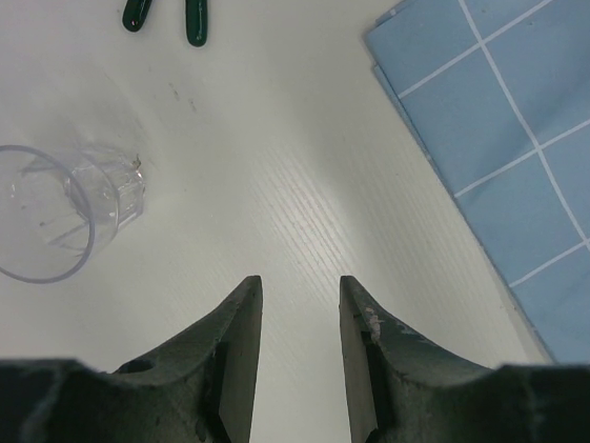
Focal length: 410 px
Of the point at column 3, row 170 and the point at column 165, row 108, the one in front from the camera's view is the point at column 3, row 170.
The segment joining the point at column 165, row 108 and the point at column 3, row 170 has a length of 11.1 cm.
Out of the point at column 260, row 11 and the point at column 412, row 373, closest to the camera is the point at column 412, row 373.
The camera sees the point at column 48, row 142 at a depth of 32.0 cm.
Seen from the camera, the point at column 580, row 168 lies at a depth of 28.3 cm.
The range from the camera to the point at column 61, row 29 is 29.6 cm.
